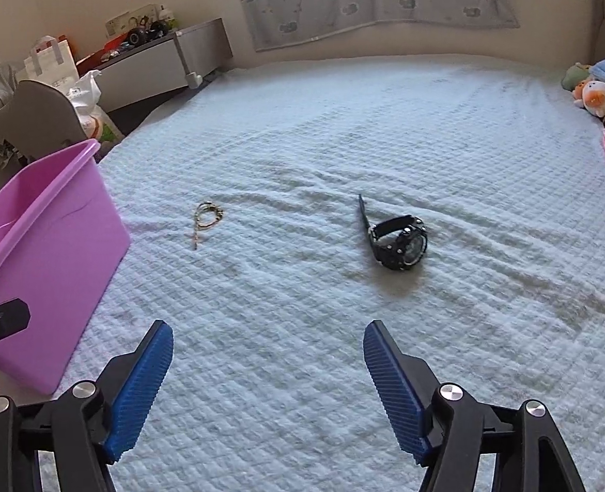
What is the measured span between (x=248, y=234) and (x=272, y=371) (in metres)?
0.212

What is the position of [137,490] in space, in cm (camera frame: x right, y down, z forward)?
(-15.2, 23.7, 20.7)

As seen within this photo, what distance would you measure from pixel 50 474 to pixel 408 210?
0.577m

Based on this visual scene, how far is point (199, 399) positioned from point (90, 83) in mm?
1035

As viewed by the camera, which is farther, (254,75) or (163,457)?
(254,75)

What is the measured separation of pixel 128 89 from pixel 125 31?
529 millimetres

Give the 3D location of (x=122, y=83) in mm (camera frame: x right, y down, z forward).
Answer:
(-652, -614, 932)

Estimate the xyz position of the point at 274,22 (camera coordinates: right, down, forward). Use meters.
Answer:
(-0.092, -0.940, 1.094)

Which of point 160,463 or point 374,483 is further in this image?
point 160,463

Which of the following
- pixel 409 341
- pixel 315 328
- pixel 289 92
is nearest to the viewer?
pixel 409 341

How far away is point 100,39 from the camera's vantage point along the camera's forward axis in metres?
1.137

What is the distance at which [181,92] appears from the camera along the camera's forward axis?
108.9 centimetres

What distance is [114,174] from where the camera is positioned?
68.0cm

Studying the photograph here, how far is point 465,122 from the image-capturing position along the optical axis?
608 mm

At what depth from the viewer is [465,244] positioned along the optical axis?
372 millimetres

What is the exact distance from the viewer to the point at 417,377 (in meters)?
0.083

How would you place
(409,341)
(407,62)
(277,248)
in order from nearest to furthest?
(409,341), (277,248), (407,62)

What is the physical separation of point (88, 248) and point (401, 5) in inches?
52.69

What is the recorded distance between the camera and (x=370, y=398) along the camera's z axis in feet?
0.865

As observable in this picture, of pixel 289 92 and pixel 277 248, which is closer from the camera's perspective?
pixel 277 248

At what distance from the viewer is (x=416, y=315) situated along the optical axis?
315mm

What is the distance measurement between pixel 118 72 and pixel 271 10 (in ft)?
2.196

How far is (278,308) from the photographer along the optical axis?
0.347 m
